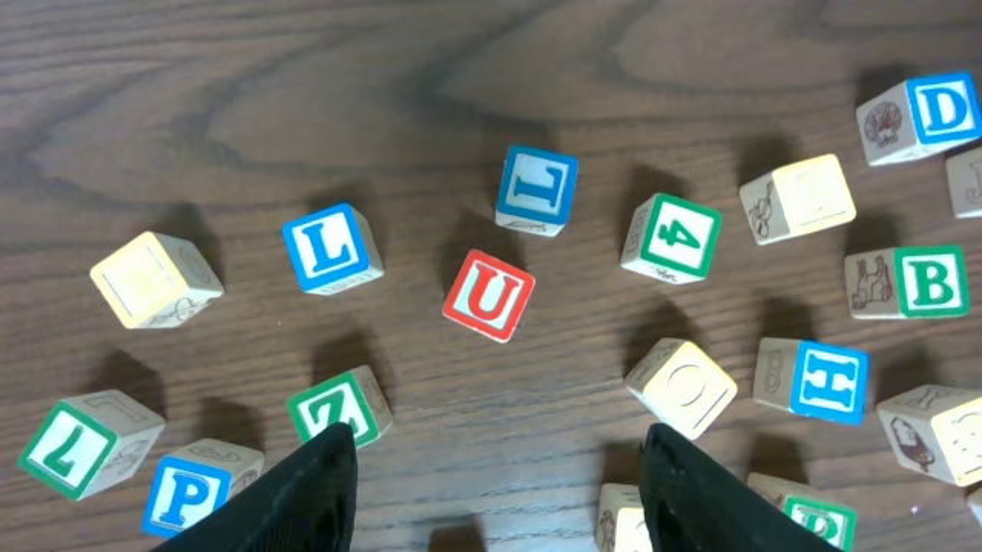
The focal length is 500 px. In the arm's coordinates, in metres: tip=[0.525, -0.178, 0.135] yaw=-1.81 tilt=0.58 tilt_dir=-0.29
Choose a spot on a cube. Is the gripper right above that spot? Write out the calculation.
Cube: pixel (94, 439)
Spot straight below the gripper: (481, 385)
Error right in the picture ≈ -0.154 m
Error up in the picture ≈ -0.020 m
Picture right, in the arm's axes = (cos(yaw), sin(yaw)) = (cos(-1.81), sin(-1.81)) = (-0.237, -0.972)
Picture up, in the arm's axes = (-sin(yaw), cos(yaw)) = (0.972, -0.237)
Move = error right × picture right + error up × picture up = -0.154 × (-0.237, -0.972) + (-0.020) × (0.972, -0.237) = (0.017, 0.154) m
Target = tip + move = (0.525, -0.178) + (0.017, 0.154) = (0.542, -0.024) m
Length of the move = √(0.017² + 0.154²) = 0.155 m
Lined up (within 0.02 m)? 0.155 ≥ 0.02, so no
